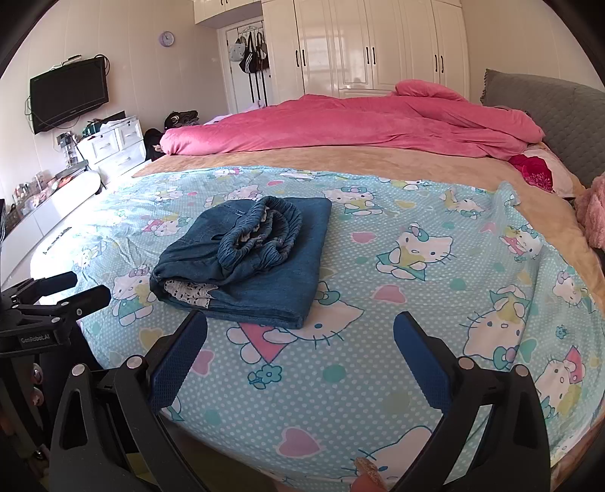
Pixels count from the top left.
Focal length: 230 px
foreground pick, pixel 236,357 vs pixel 418,134	pixel 236,357
pixel 349,419 depth estimate	5.4in
line length pixel 236,357 to pixel 256,139	31.2in
true distance pixel 173,74 to pixel 410,386	124.2in
